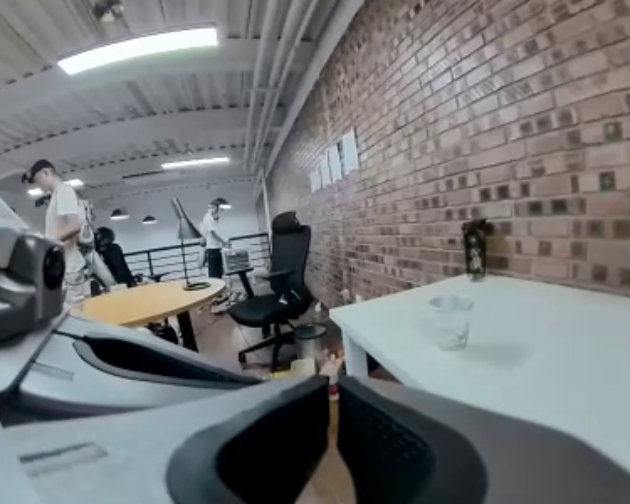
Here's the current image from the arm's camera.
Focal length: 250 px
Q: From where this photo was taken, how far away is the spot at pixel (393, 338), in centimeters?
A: 49.5 cm.
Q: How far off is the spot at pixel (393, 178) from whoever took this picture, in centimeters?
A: 132.0 cm.
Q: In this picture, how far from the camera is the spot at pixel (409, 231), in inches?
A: 49.7 in.
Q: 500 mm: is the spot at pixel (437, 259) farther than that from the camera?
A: Yes.
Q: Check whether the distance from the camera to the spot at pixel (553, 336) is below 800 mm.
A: Yes.
